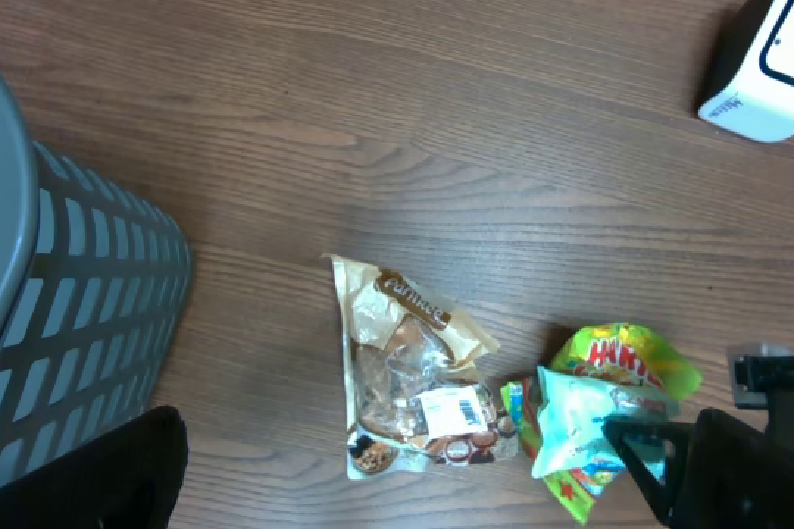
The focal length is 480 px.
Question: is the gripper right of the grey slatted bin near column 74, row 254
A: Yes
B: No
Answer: A

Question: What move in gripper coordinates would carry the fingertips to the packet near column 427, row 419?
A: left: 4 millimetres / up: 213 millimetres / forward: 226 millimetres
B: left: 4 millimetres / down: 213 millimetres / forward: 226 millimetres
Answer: B

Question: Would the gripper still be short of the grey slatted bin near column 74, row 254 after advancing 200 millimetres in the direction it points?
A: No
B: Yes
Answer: A

